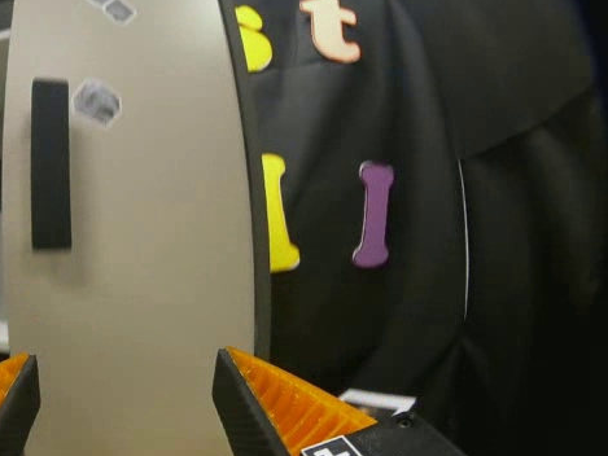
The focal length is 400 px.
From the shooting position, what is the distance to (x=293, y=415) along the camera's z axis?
10.9cm

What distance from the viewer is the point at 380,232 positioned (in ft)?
3.12

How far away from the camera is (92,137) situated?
0.895 ft

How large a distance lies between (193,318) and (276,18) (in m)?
0.90

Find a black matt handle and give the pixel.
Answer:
[51,165]

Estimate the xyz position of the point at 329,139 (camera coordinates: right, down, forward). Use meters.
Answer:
(0.074, -0.227, 0.903)

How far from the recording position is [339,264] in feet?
2.97

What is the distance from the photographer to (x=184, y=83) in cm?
32.8

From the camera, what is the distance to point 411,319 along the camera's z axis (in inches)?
38.91

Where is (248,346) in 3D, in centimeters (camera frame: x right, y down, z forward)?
(-4.4, 12.1, 34.4)

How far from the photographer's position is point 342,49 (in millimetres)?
943

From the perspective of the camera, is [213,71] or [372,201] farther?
[372,201]

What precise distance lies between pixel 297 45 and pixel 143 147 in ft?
2.47

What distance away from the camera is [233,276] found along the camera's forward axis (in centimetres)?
34.0

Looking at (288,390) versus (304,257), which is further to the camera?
(304,257)

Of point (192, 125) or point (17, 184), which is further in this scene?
point (192, 125)

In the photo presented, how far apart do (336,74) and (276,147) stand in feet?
0.94

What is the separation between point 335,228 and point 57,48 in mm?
722
